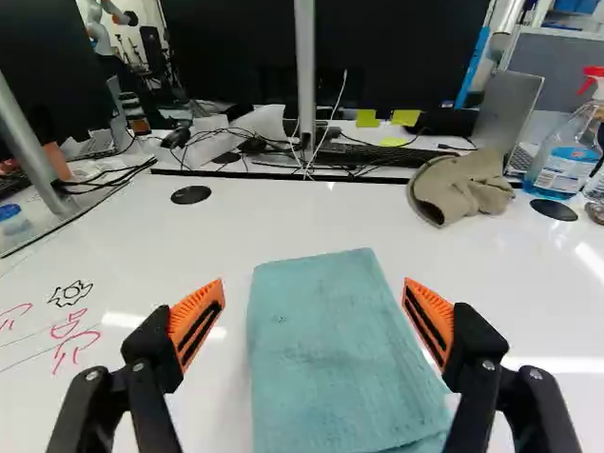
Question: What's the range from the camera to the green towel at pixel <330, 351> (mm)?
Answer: 241mm

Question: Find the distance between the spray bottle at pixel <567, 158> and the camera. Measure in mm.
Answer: 446mm

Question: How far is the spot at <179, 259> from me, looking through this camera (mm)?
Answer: 382mm

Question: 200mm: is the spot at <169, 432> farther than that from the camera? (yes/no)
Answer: no

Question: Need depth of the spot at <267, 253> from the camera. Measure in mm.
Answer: 387mm

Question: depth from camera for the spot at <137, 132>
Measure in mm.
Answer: 864mm

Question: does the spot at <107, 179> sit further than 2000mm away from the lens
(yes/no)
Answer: no

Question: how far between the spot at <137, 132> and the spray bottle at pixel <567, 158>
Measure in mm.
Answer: 1254mm

